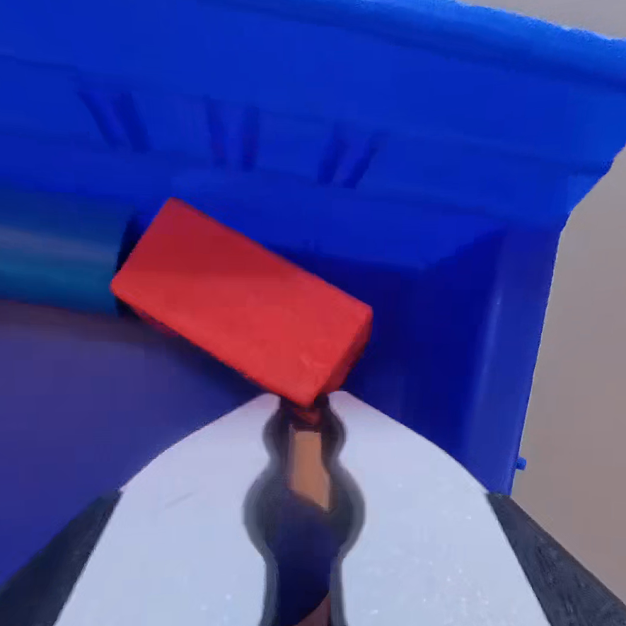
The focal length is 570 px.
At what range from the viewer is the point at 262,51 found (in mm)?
97

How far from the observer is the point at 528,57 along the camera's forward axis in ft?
0.302

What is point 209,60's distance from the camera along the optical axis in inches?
3.95

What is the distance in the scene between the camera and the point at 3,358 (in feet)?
0.576

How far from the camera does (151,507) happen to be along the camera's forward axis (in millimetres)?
86
